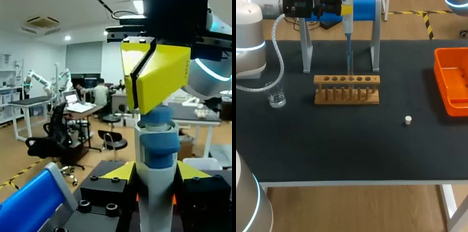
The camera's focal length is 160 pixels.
[request] distance from camera to the point at (47, 23)? Answer in cm.
[reply] ~340 cm
[request] Does the point at (51, 86) appear closer to the camera than the point at (217, 171) in this picture? True or false?
[reply] False
[request] What's the z-distance of the point at (38, 97) from the camera? Answer in cm.
[reply] ~344 cm
[request] Let me know the depth of the point at (52, 1). Answer in cm.
[reply] ~232 cm
[request] Estimate depth: the point at (38, 160). Answer in cm.
[reply] ~228 cm
[request] How far is the point at (82, 86) from where the picture was taken? Answer in cm.
[reply] ~591 cm
